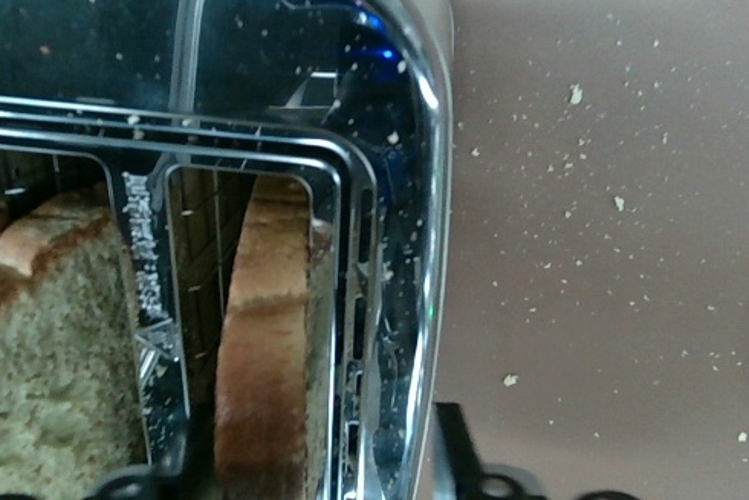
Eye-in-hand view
Input: What left/right and up/down correction puts the toaster at (254,17) dead ahead of the jaws in cm?
Output: left 1.3, up 10.5
